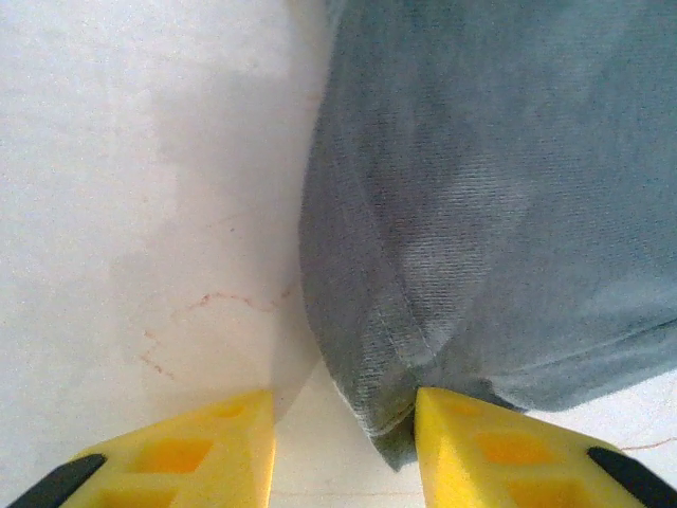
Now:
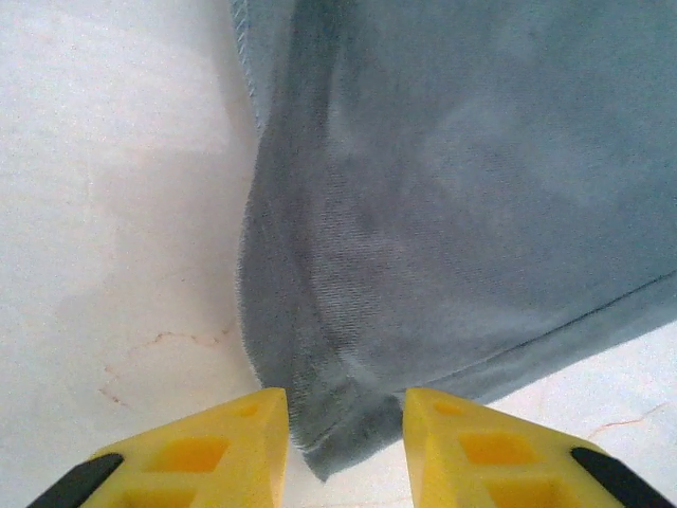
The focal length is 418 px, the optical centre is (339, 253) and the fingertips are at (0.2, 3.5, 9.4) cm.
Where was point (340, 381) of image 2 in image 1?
[423, 360]
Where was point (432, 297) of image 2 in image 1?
[554, 261]
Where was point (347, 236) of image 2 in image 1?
[445, 175]
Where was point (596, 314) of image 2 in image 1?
out of view
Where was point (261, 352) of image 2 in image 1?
[328, 321]
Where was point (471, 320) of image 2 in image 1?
[603, 291]
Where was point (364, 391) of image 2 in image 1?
[452, 372]
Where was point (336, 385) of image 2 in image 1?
[419, 364]
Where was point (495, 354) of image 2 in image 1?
[628, 334]
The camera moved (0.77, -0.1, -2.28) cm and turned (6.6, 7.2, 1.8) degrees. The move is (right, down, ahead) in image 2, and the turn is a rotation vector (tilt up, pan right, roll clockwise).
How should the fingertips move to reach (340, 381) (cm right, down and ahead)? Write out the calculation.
Same point in image 1: (423, 360)
Lens distortion: small
Corrected for the turn = (423, 360) rotated by (-6.6, -7.2, -1.8) degrees = (376, 409)
Disparity in x = 376 - 340 = 36 px
Pixels from centre = 376 - 339 = 37 px
Depth = (focal length × move right - pixels from centre × move ahead) / disparity = (418 × 0.77 - 37 × (-2.28)) / 36 = (321.86 - (-84.36)) / 36 = 406.22 / 36 = 11.3 cm
Right of the camera = (x - centre x) × depth / focal length = (340 - 339) × 11.3 / 418 = 0.0 cm
Down from the camera = (y - centre y) × depth / focal length = (381 - 253) × 11.3 / 418 = 3.5 cm
From the fingertips = (right, down, depth) - fingertips = (0.0, 3.5, 11.3) - (0.2, 3.5, 9.4) = (-0.2, 0.0, 1.9) cm
If I closed now, would that point be between the fingertips? no
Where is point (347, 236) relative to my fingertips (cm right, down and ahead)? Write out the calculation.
Same point in image 1: (445, 175)
Lens distortion: small
Corrected for the turn = (445, 175) rotated by (-6.6, -7.2, -1.8) degrees = (388, 223)
Disparity in x = 388 - 347 = 41 px
Pixels from centre = 388 - 339 = 49 px
Depth = (focal length × move right - pixels from centre × move ahead) / disparity = (418 × 0.77 - 49 × (-2.28)) / 41 = (321.86 - (-111.72)) / 41 = 433.58 / 41 = 10.6 cm
Right of the camera = (x - centre x) × depth / focal length = (347 - 339) × 10.6 / 418 = 0.2 cm
Down from the camera = (y - centre y) × depth / focal length = (236 - 253) × 10.6 / 418 = -0.4 cm
From the fingertips = (right, down, depth) - fingertips = (0.2, -0.4, 10.6) - (0.2, 3.5, 9.4) = (0.0, -3.9, 1.2) cm
If I closed now, would that point be between the fingertips? no
